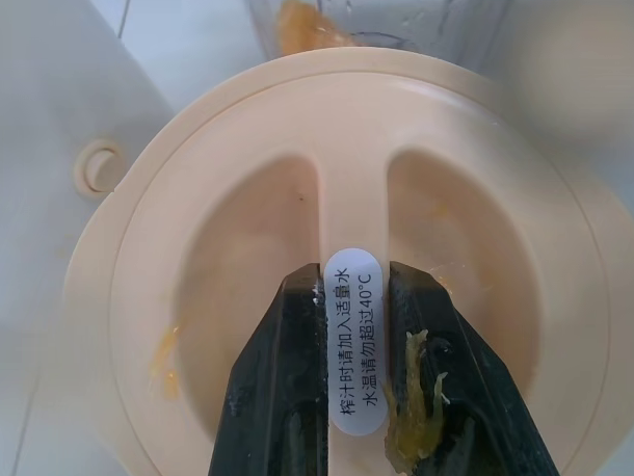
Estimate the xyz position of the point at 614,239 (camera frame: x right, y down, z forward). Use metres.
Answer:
(0.075, 0.000, 0.103)

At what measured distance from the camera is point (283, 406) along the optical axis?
0.202 feet

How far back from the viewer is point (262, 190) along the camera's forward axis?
11.0 cm

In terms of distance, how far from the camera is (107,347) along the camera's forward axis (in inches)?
4.00

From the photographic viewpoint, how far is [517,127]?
11.0 centimetres

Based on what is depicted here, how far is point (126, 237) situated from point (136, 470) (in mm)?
57

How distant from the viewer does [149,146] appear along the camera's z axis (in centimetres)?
10.9

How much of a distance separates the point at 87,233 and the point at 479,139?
4.17 inches

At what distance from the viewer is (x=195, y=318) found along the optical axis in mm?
111

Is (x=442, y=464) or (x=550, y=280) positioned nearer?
(x=442, y=464)

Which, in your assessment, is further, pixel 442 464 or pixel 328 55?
pixel 328 55

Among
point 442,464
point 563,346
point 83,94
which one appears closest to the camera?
point 442,464

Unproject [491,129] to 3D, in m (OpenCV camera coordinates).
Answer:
(0.046, -0.029, 0.109)

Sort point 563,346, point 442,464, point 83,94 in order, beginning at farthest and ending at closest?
point 83,94
point 563,346
point 442,464

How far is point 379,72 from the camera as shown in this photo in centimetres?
11.1

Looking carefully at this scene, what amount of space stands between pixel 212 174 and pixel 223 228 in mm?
15

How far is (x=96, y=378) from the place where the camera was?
100mm

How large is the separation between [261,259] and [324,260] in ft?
0.09

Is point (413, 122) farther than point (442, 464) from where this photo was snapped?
Yes

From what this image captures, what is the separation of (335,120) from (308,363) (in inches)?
2.56

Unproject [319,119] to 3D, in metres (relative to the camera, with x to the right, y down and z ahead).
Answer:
(0.001, -0.031, 0.106)

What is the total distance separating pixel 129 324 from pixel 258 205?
4.5 centimetres

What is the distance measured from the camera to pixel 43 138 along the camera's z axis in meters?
0.14
